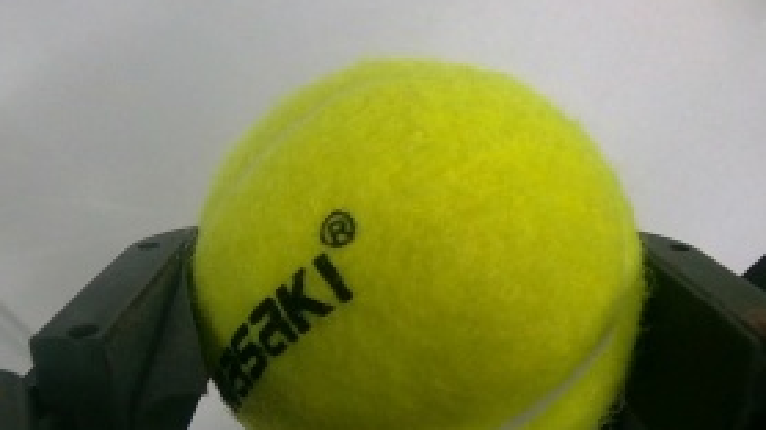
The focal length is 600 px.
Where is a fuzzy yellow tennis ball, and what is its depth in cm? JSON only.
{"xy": [417, 271], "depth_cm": 7.7}
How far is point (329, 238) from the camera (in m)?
0.08
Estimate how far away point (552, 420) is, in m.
0.08
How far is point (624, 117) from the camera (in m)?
0.24
